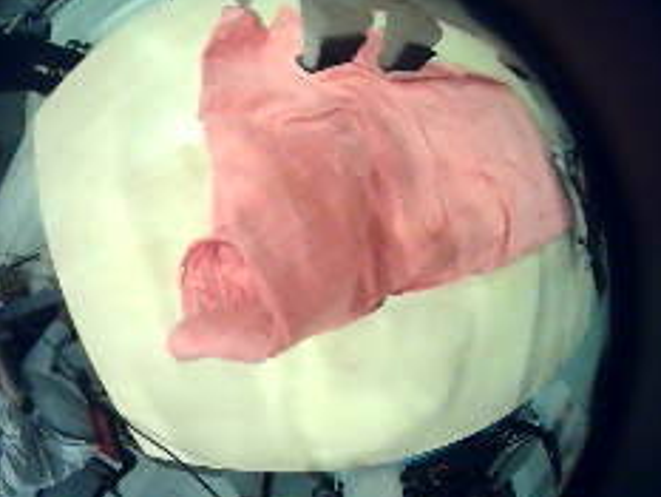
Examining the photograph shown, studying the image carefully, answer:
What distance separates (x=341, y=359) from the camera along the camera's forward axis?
206mm

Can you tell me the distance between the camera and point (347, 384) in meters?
0.209

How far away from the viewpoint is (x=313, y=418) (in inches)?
8.15

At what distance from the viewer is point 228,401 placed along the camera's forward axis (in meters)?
0.191

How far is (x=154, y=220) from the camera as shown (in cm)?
17.2

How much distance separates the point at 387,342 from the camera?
21.2 centimetres

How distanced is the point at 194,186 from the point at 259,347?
185 mm

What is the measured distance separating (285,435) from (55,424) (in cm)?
105.4

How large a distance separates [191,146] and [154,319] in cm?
19.9

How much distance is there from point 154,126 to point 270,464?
1.559 ft

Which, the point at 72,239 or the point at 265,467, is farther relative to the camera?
the point at 265,467

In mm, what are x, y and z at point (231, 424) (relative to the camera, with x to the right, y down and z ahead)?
(-107, 228, 193)

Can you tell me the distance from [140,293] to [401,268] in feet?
0.860

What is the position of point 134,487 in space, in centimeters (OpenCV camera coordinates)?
(-124.8, 182.8, 43.0)

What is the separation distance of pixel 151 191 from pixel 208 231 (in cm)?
8.2

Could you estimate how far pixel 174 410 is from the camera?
7.07 inches

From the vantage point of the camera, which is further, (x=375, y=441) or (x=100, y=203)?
(x=375, y=441)

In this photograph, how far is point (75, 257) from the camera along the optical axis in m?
0.149

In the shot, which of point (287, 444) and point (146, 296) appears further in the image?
point (287, 444)

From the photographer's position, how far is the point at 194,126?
176 millimetres

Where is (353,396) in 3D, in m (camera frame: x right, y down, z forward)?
(0.039, 0.157, 0.211)
